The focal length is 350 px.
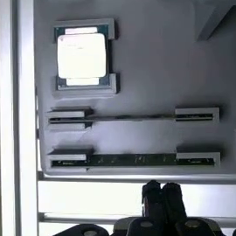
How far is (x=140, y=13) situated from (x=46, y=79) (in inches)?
3.99

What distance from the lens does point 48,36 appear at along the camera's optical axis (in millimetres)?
308

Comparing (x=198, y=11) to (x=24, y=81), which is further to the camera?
(x=24, y=81)

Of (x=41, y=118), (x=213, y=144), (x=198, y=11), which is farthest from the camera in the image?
(x=41, y=118)

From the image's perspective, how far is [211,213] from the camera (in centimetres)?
30.6

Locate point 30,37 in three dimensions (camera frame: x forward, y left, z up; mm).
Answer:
(319, 81, 75)

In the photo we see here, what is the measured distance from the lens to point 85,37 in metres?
0.29

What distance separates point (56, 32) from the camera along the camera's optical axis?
296 mm

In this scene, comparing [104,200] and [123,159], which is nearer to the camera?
[123,159]

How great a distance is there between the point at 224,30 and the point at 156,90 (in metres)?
0.08

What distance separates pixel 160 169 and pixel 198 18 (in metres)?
0.13

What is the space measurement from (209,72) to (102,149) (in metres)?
0.11

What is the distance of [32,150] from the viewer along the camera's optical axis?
0.33 metres

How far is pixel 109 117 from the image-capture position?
30.0 centimetres

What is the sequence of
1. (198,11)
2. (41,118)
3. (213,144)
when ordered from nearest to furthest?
(198,11), (213,144), (41,118)

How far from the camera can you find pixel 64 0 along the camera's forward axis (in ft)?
1.00

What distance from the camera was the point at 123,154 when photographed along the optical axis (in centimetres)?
30.4

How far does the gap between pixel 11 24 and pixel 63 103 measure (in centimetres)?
9.1

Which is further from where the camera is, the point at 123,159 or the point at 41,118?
the point at 41,118

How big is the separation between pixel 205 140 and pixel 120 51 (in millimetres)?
106

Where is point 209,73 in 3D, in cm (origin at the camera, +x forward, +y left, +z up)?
(28.7, -7.7, 3.7)

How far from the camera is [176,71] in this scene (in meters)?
0.29

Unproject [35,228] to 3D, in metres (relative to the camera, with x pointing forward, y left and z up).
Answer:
(0.330, 0.077, -0.103)
